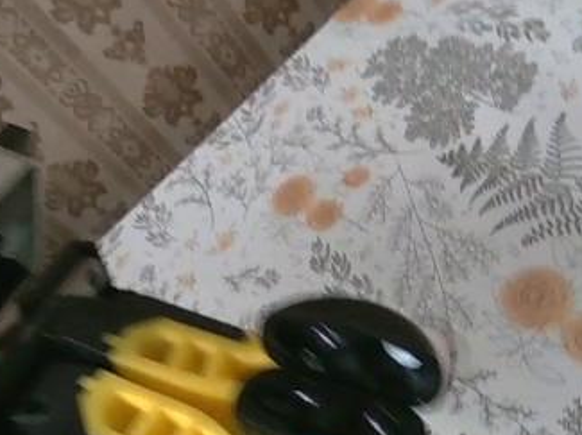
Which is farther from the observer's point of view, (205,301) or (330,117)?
(330,117)

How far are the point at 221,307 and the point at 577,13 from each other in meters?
0.348

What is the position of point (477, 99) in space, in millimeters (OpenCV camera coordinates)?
(139, -89, 537)

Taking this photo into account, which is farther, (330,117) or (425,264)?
(330,117)

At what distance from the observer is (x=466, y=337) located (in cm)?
43.4

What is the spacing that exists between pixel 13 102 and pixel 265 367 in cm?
54.7

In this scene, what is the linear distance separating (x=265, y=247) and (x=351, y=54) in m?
0.205

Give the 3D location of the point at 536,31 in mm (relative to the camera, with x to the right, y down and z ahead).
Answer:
(186, -142, 547)

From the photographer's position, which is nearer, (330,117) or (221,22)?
(330,117)

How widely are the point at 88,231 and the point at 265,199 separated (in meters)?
0.257

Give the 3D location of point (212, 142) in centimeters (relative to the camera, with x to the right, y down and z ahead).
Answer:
(-7.6, -7.2, 67.0)

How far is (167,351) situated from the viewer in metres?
0.198

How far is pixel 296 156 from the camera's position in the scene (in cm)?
60.0

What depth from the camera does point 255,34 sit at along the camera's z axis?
2.424 ft

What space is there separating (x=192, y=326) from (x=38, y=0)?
50.7cm

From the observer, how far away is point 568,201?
45.3cm

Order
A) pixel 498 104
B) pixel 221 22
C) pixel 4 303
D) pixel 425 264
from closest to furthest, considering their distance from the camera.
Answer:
pixel 4 303 → pixel 425 264 → pixel 498 104 → pixel 221 22

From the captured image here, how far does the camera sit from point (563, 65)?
516 millimetres

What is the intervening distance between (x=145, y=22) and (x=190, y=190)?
17.3 centimetres

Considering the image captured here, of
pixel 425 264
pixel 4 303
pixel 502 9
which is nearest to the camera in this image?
pixel 4 303

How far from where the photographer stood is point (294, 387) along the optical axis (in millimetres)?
173

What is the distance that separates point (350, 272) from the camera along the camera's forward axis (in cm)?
50.4

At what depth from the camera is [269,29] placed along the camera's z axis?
744 mm
